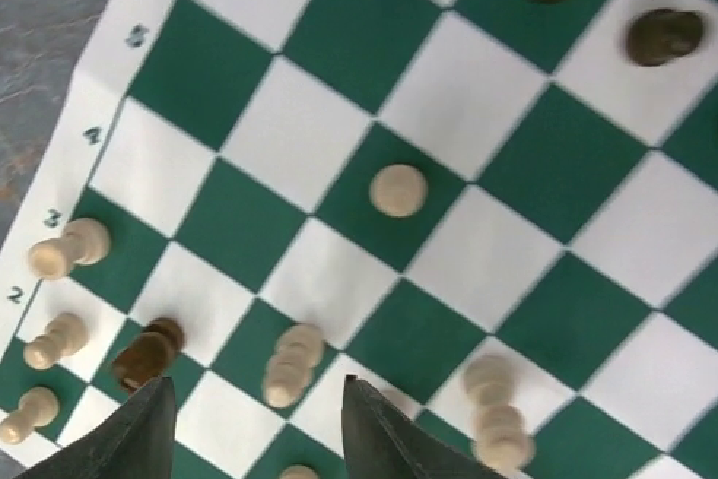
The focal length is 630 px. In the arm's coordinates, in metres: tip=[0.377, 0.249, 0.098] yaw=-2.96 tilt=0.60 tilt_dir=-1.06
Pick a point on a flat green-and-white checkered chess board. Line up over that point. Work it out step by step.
Flat green-and-white checkered chess board: pixel (526, 251)
Going straight down, the gripper lands at: (308, 295)
Gap right in the image: about 0.071 m
Gap up in the image: about 0.018 m
Image right, in the arm's axes = (cos(yaw), sin(yaw)) = (cos(-2.96), sin(-2.96)) = (-0.984, -0.181)
Image up, in the arm's axes = (-sin(yaw), cos(yaw)) = (0.181, -0.984)
Move = gap right * image right + gap up * image up = 0.071 * (-0.984, -0.181) + 0.018 * (0.181, -0.984) = (-0.067, -0.031) m
Goal = tip + move = (0.377, 0.249) + (-0.067, -0.031) = (0.310, 0.218) m
Length of the move = sqrt((-0.067)^2 + (-0.031)^2) = 0.074 m
Already lined up (within 0.02 m)? 0.074 >= 0.02, so no
